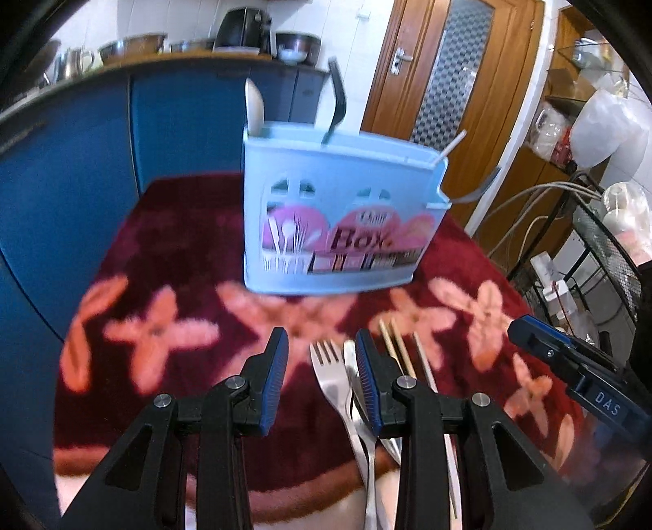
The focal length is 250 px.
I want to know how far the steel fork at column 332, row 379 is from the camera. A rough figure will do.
about 7 in
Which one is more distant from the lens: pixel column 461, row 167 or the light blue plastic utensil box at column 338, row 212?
pixel column 461, row 167
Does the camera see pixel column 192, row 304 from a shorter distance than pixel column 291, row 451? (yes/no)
no
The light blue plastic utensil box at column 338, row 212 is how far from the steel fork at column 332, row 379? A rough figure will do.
about 5 in
